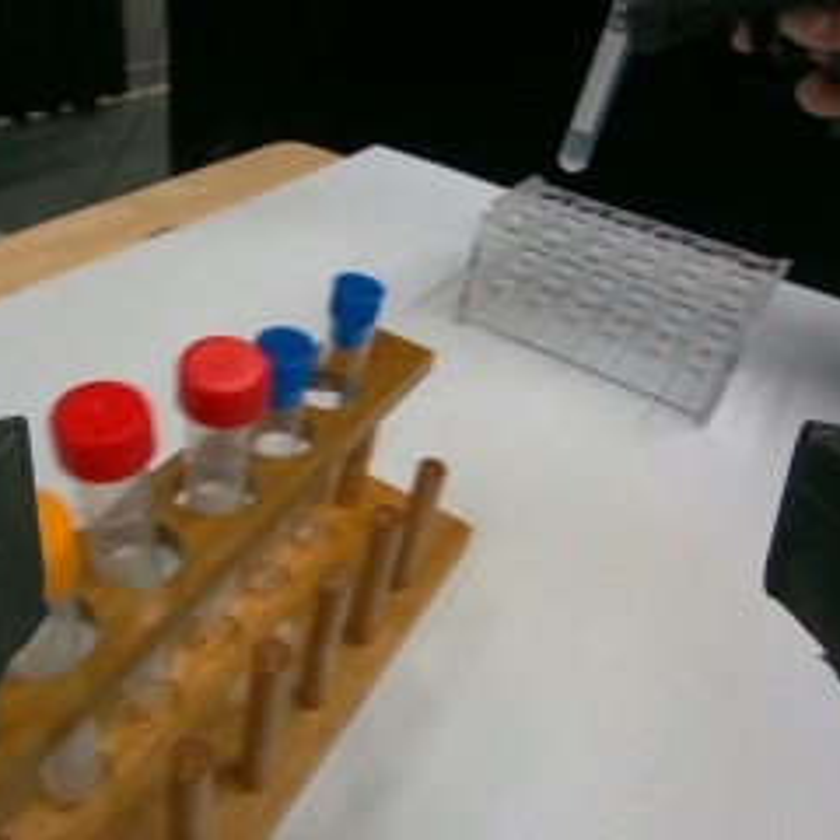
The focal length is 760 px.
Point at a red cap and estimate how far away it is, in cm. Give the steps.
Position in the image: (103, 418)
Edges: (54, 432), (152, 432)
Size in pixels = 152 - 54 = 98 px
Physical size ≈ 1.9 cm
Distance = focal length · physical size / size in pixels = 760 · 1.9 / 98 = 14.7 cm
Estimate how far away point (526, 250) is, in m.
0.42
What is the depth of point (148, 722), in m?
0.22
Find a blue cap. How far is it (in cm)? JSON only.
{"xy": [285, 341], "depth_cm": 20.1}
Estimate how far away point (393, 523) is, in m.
0.22
